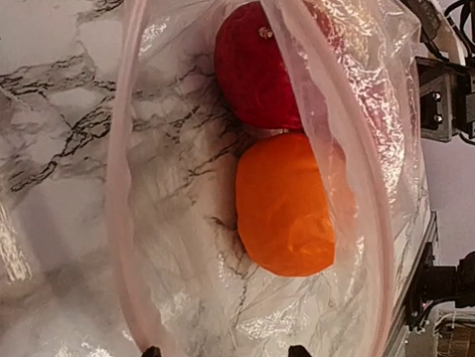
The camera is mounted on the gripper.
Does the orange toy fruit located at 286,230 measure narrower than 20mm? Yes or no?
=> No
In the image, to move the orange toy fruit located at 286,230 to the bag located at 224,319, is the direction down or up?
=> Down
